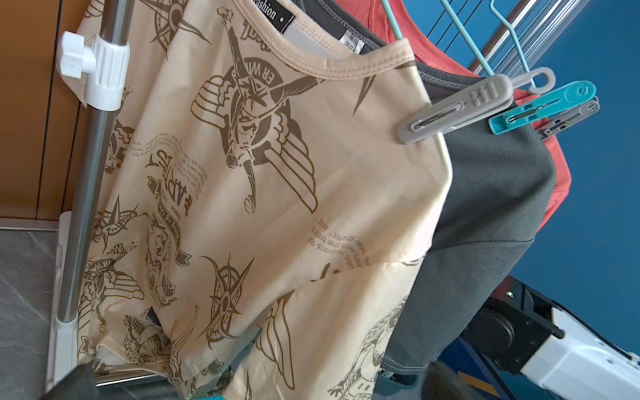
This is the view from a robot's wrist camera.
**Question:** Find the distance between the point at (334,353) and the point at (252,301). [mm]
**Answer:** 93 millimeters

**Question:** Where along the depth axis is the point at (334,353), counting from the camera in mm?
**Answer:** 243 millimeters

**Question:** When you look at this picture and think about how far things are from the camera, which would you say is nearer, the point at (252,301) or the point at (297,97)?
**Answer:** the point at (297,97)

